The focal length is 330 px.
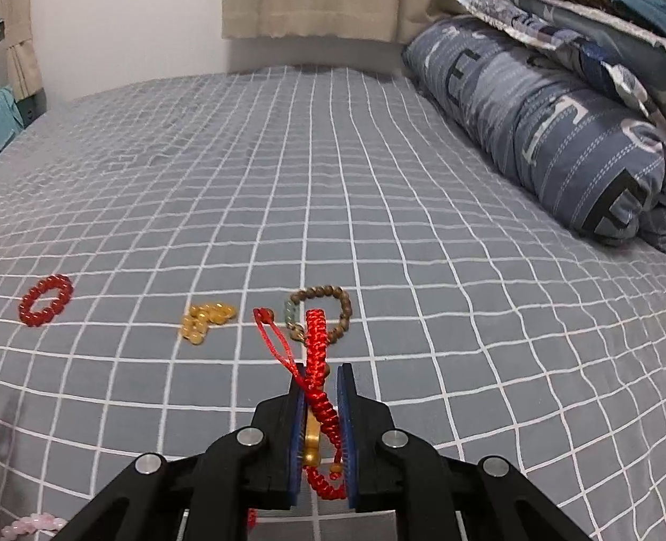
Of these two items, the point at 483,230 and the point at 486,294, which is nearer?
the point at 486,294

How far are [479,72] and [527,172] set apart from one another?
0.259 metres

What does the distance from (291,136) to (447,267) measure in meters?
0.449

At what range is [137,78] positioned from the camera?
888mm

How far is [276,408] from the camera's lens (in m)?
0.088

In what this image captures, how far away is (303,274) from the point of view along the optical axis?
0.302 m

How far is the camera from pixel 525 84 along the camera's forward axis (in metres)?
0.450

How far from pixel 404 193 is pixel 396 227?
0.100 meters

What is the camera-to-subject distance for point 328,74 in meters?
0.905

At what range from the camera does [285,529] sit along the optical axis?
14.3 cm

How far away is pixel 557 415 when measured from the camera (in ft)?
0.644

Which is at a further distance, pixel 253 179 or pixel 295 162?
pixel 295 162

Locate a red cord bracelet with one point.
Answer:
(318, 373)

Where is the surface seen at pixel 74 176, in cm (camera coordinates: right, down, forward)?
(-51.9, -20.2, 49.1)

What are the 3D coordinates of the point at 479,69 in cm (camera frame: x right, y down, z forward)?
(31.4, -44.0, 55.9)

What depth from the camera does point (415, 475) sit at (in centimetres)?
5.9

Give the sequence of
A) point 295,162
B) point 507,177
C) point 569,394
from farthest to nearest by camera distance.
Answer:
point 507,177 > point 295,162 > point 569,394

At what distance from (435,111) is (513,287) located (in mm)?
690
